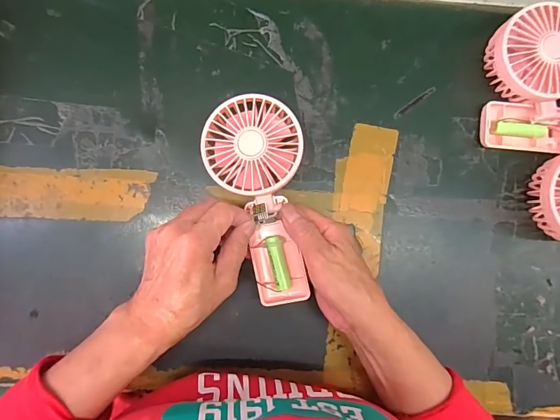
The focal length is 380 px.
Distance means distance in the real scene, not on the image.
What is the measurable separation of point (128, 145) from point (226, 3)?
170 millimetres

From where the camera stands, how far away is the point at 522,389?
15.25 inches

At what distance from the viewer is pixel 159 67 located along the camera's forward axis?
36.5cm

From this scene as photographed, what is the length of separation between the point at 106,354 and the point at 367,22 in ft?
1.240

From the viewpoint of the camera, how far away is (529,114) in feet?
1.232

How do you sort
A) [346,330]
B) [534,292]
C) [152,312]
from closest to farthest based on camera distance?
[152,312] < [346,330] < [534,292]

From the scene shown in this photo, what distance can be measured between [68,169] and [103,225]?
0.063m

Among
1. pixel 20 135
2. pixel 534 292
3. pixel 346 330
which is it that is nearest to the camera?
pixel 346 330

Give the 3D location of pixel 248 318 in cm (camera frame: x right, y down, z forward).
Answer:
(-3.1, 10.4, 37.3)

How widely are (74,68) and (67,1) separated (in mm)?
66

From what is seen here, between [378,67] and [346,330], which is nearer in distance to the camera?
[346,330]

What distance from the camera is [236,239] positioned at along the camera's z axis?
12.54 inches

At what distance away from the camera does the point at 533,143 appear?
382 millimetres

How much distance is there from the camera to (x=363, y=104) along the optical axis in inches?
15.05

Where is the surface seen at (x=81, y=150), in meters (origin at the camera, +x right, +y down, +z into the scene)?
(-0.192, -0.058, 0.357)

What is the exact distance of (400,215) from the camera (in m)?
0.384

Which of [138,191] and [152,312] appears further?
[138,191]

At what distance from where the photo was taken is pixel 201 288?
0.284 meters

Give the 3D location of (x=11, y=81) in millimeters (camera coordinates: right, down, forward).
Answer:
(-261, -125, 355)

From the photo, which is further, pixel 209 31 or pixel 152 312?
pixel 209 31

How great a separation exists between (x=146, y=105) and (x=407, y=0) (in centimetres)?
27.9

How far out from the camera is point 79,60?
1.169 ft

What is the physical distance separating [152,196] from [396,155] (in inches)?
9.62
